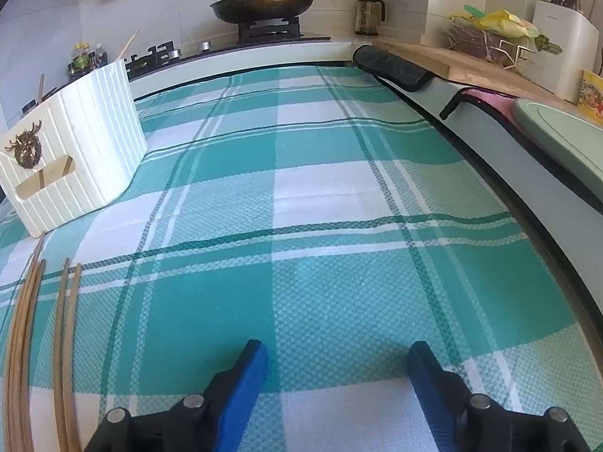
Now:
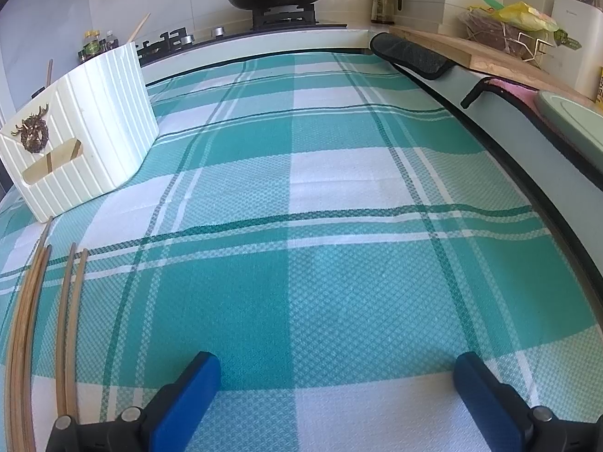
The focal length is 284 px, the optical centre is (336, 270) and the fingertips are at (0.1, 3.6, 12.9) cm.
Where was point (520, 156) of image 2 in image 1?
[497, 163]
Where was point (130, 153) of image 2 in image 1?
[120, 169]
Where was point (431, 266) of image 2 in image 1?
[409, 273]
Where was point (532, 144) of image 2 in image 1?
[508, 152]
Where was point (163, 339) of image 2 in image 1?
[156, 349]
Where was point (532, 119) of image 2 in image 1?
[507, 128]
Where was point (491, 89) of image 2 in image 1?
[469, 100]
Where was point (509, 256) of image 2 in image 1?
[486, 261]
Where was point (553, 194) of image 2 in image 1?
[529, 200]
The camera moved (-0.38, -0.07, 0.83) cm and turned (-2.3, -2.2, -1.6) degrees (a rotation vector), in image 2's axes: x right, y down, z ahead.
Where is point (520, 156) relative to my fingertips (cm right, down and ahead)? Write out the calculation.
Match in image 1: (497, 163)
Lens distortion: too large to triangulate
Estimated depth ≈ 17.7 cm
Right of the camera ≈ 14.7 cm
Down from the camera ≈ -9.2 cm
Offset = (right, down, depth) − fingertips = (14.7, -9.2, 17.7) − (0.1, 3.6, 12.9) = (14.6, -12.8, 4.8) cm
Would closing now pinch that exact spot? no
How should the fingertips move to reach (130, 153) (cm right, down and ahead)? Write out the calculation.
Match in image 1: (120, 169)
Lens distortion: too large to triangulate
Estimated depth ≈ 19.2 cm
Right of the camera ≈ -18.9 cm
Down from the camera ≈ -10.8 cm
Offset = (right, down, depth) − fingertips = (-18.9, -10.8, 19.2) − (0.1, 3.6, 12.9) = (-19.0, -14.4, 6.3) cm
Would closing now pinch that exact spot? no
